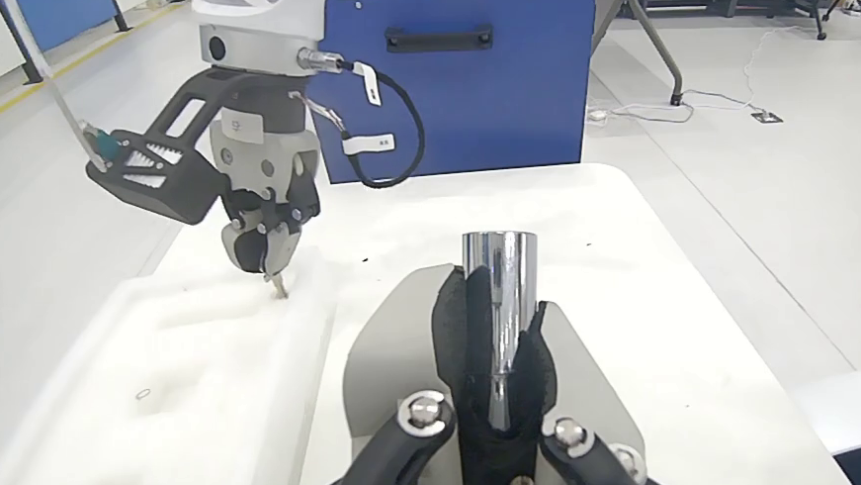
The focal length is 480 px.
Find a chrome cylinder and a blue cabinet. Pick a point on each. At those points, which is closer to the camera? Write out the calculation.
Chrome cylinder: pixel (500, 277), depth ≈ 11.7 cm
Blue cabinet: pixel (476, 68), depth ≈ 64.3 cm
Compare the depths: 11.7 < 64.3
Closer to the camera: chrome cylinder
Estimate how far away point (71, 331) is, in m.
1.35
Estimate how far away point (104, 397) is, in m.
0.35
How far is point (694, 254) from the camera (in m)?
1.56
